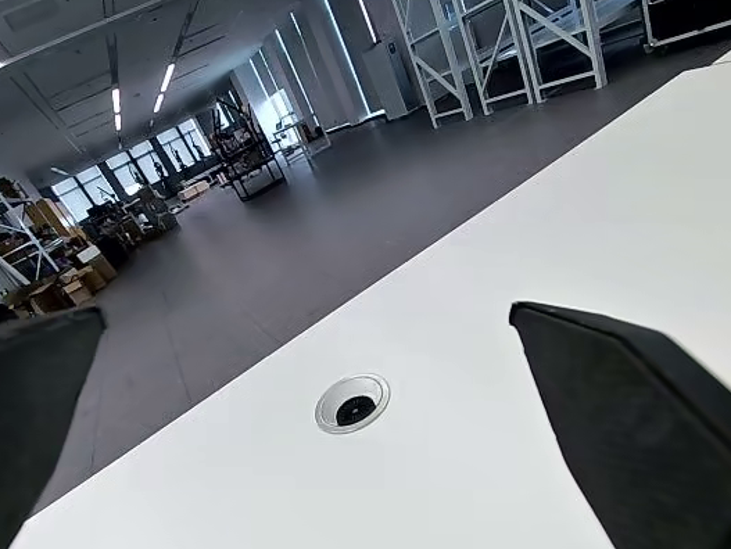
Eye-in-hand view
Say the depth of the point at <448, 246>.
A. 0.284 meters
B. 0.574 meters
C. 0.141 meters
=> B.
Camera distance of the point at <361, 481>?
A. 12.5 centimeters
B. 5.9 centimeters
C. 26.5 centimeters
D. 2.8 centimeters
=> C.
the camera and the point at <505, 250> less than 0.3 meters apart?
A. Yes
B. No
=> B.
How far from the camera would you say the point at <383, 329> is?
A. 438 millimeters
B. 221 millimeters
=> A.
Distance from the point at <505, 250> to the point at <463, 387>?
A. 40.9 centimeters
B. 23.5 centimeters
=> B.
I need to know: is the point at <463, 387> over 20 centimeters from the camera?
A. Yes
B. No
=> A.
